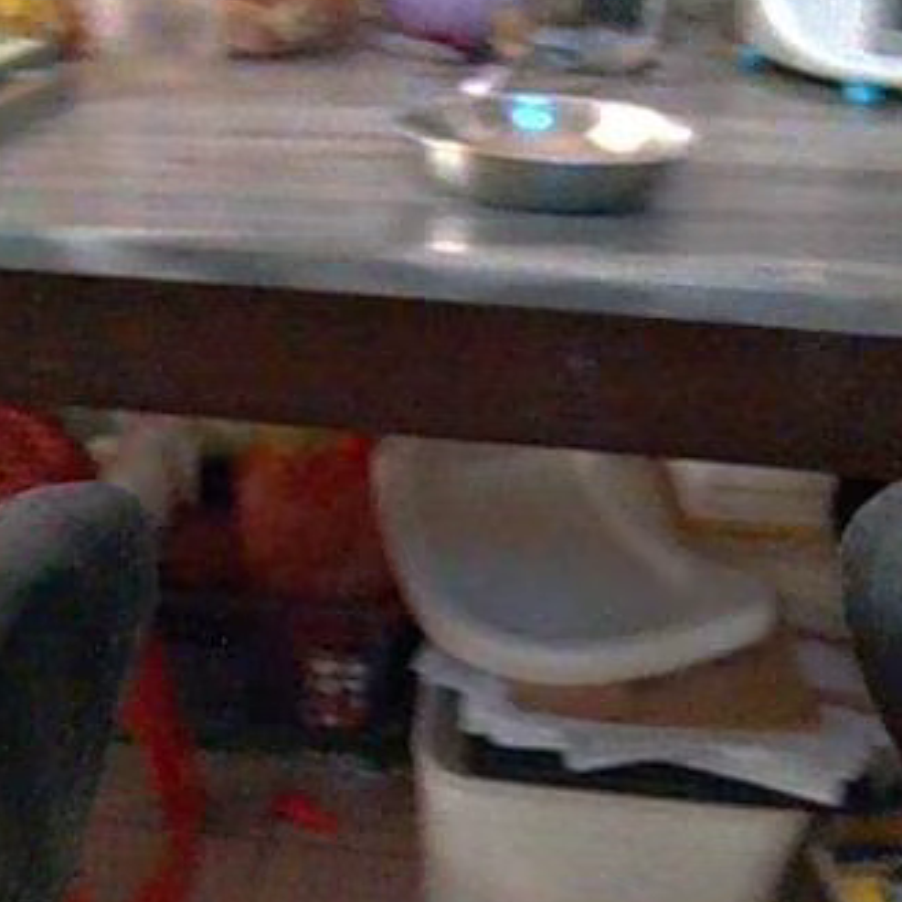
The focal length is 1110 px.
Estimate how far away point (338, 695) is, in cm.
102.0
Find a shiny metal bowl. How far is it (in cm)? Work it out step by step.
Location: (618, 160)
Edges: (416, 141), (670, 164)
Size in the image = √((670 - 416)² + (164 - 141)²) = 255 px
Physical size ≈ 10.5 cm
Depth = focal length × physical size / size in the image = 1110 × 10.5 / 255 = 45.7 cm
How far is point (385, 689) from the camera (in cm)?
101.2
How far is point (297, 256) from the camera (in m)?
0.39
